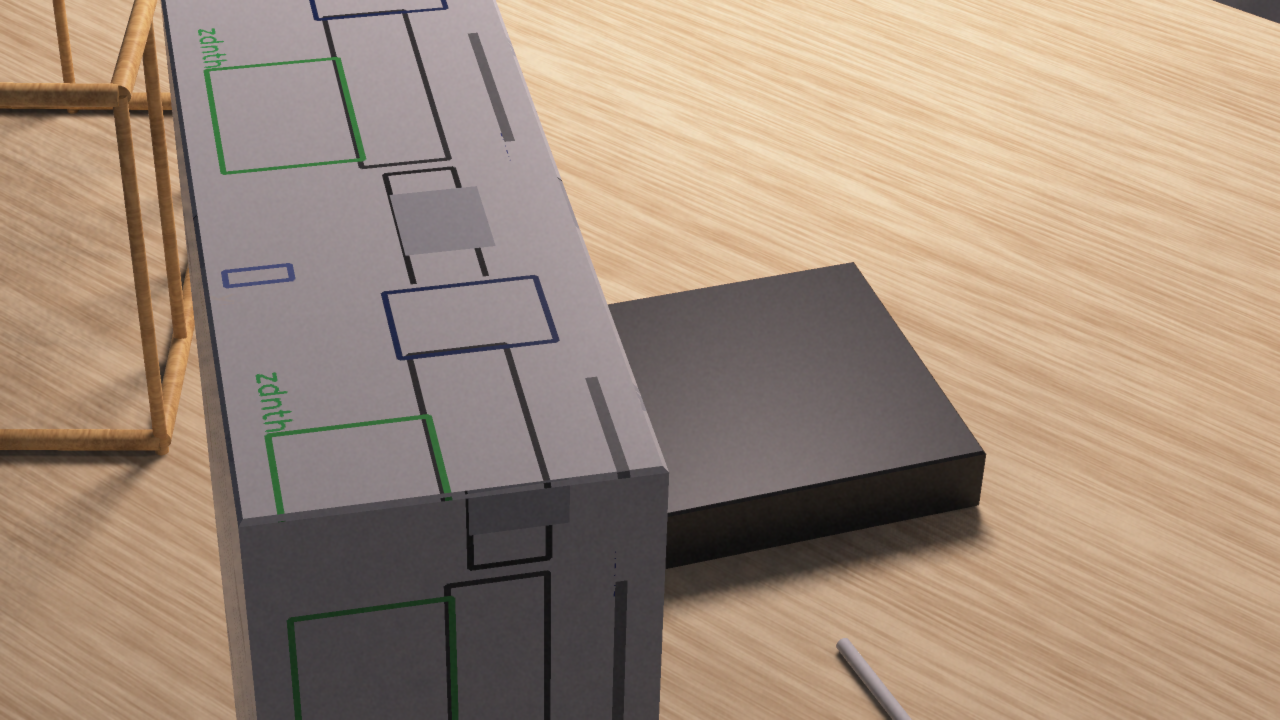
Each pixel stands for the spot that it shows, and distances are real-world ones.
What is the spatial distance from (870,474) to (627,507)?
12.72 inches

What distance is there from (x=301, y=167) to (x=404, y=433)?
0.075 metres

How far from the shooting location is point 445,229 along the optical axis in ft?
1.326

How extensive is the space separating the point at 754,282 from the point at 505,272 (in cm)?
35.7

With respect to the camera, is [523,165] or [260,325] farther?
[523,165]

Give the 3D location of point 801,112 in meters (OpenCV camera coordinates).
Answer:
(0.057, -0.088, 0.866)

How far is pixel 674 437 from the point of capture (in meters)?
0.686

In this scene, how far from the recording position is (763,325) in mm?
729

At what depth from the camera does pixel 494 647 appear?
0.370m

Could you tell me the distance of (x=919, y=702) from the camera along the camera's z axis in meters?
0.634

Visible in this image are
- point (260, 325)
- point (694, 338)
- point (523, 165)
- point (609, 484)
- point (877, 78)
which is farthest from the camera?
point (877, 78)

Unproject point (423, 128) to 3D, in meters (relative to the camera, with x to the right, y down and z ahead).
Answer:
(-0.038, -0.041, 0.429)

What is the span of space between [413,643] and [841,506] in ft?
1.067

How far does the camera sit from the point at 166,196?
708 mm

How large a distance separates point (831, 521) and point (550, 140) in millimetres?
222

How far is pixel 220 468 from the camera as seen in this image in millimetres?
423

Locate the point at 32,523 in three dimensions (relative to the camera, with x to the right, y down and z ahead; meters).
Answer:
(-0.169, 0.046, 0.681)

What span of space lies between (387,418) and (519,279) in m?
0.041

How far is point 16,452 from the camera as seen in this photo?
705 mm

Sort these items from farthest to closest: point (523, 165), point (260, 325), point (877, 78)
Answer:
point (877, 78) → point (523, 165) → point (260, 325)

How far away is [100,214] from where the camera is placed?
0.804m

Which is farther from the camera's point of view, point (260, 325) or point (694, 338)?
point (694, 338)
